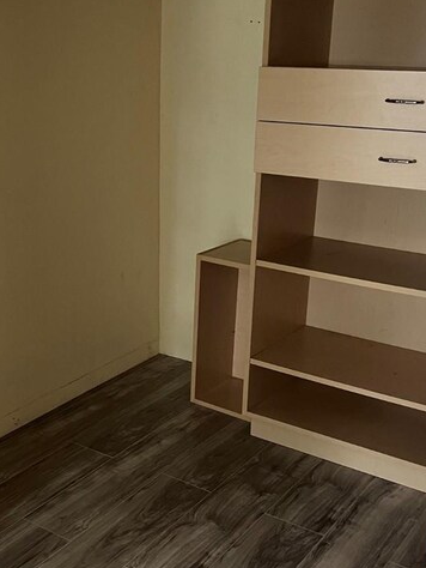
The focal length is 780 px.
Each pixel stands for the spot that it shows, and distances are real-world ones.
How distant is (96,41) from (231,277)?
39.6 inches

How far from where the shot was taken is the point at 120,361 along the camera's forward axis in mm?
3270

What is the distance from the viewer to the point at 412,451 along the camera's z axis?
249cm

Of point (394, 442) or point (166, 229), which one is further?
point (166, 229)

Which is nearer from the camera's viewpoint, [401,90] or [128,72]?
[401,90]

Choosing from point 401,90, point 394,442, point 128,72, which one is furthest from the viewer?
point 128,72

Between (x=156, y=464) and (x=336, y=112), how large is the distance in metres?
1.26

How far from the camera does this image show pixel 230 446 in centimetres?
273

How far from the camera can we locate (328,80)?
7.38ft

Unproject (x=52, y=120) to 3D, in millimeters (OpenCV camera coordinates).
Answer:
(-556, -562, 2688)

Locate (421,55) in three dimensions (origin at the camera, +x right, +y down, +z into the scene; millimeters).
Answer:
(656, -717, 2540)

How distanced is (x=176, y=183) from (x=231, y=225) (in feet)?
1.01

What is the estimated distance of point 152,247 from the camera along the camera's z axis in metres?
3.32

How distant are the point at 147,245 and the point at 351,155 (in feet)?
4.07

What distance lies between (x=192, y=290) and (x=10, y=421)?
3.20 feet

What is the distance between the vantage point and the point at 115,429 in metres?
2.81

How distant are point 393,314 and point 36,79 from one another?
1.46 meters

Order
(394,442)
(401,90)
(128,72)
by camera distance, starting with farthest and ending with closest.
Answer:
1. (128,72)
2. (394,442)
3. (401,90)

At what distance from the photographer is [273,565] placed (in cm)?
212

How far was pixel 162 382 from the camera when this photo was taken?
10.5ft

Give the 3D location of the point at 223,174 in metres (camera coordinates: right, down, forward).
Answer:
(0.04, -0.43, 3.09)

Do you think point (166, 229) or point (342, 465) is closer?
point (342, 465)

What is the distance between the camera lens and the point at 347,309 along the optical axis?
285 centimetres
